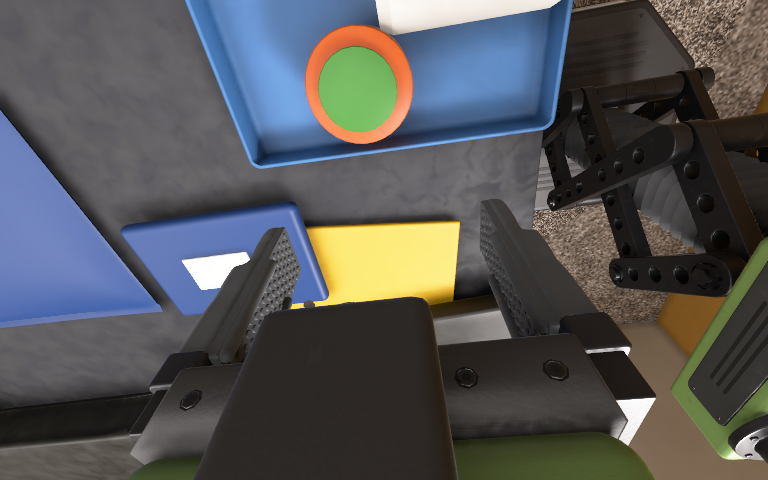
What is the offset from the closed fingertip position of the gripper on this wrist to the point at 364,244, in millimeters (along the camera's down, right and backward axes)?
(8, -29, -302)

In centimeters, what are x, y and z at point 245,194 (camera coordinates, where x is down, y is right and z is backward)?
(-6.3, -19.3, -43.5)

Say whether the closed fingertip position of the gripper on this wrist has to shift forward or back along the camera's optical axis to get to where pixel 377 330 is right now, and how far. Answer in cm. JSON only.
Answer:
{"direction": "back", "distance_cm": 10.8}

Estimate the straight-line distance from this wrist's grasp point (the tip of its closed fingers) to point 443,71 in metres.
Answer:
0.26

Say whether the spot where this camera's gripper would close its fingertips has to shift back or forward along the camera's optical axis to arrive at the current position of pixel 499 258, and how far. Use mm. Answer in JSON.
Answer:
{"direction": "back", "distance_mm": 43}

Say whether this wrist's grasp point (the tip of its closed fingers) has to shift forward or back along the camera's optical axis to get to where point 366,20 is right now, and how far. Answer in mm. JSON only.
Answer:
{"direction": "forward", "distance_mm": 155}

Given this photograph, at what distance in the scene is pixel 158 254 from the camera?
1.480 ft

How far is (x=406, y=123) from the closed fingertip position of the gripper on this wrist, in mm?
252

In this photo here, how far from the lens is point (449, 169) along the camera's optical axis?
0.41 meters

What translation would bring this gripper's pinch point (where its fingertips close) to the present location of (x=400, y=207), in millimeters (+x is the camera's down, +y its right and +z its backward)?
(-45, 23, -283)

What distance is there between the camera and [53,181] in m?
0.41

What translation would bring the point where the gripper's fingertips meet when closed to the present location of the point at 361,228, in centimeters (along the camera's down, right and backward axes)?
(-1.5, -3.2, -28.7)

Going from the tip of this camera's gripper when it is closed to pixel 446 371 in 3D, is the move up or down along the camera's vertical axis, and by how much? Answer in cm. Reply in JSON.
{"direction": "down", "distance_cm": 2.9}

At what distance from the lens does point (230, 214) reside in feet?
1.36

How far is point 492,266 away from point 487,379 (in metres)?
0.08

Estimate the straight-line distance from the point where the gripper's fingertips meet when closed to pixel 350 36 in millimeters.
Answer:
190

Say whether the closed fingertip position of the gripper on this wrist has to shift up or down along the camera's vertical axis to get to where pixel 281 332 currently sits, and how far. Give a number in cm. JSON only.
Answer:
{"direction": "down", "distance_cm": 1.7}

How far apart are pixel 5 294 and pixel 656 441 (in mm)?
1945

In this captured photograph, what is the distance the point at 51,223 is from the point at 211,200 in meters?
0.22

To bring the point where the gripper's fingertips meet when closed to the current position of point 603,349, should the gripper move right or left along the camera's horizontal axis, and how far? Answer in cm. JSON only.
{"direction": "right", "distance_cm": 5.2}
